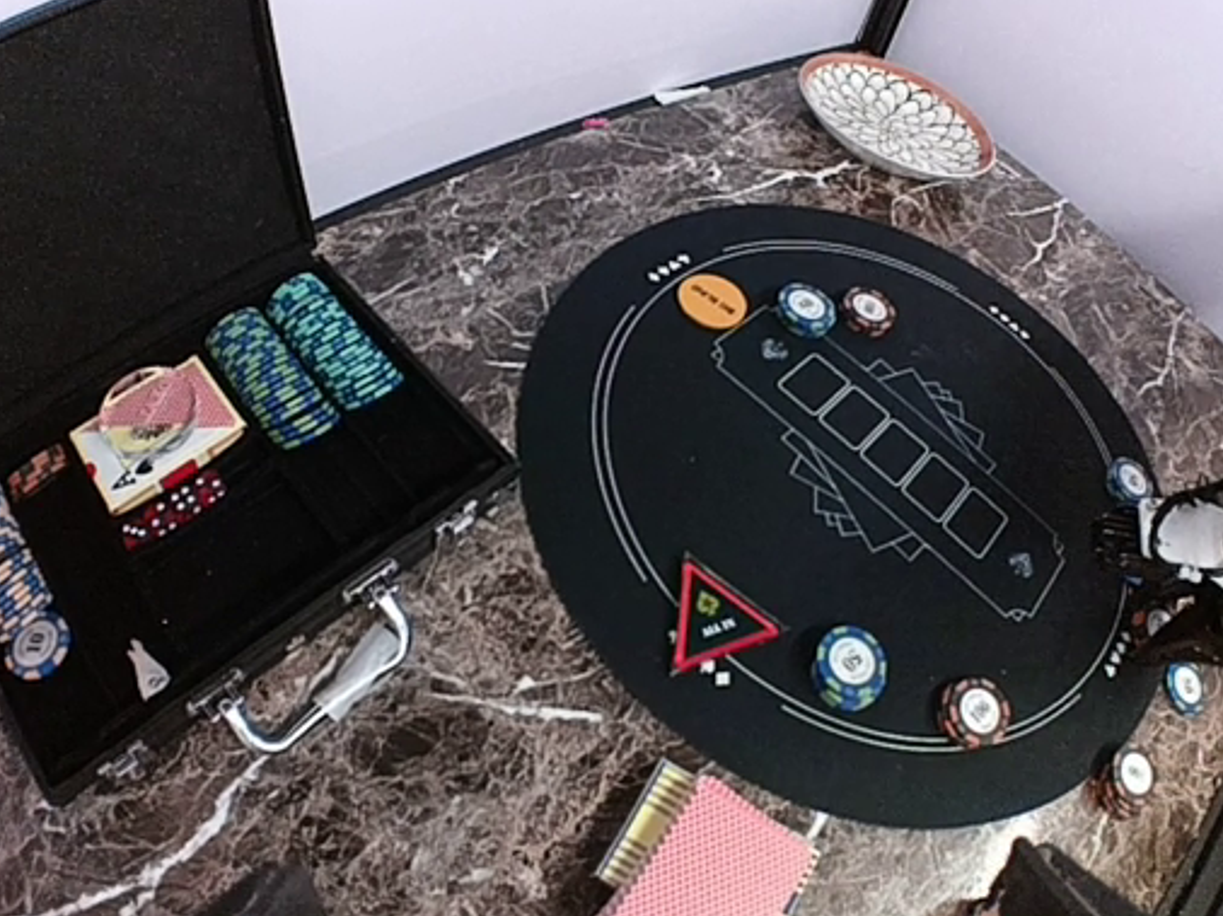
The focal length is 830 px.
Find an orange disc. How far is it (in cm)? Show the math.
Position in the image: (714, 300)
Opposite edges: (681, 291), (745, 312)
Span in the image = √((745 − 681)² + (312 − 291)²) = 67 px
True span ≈ 4.7 cm
Depth = focal length × true span / span in the image = 830 × 4.7 / 67 = 58.2 cm
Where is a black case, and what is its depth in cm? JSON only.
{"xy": [95, 180], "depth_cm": 35.7}
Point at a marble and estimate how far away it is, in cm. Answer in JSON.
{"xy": [450, 818], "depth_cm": 35.9}
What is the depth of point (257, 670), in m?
0.37
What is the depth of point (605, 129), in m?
0.67
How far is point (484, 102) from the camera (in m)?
0.61
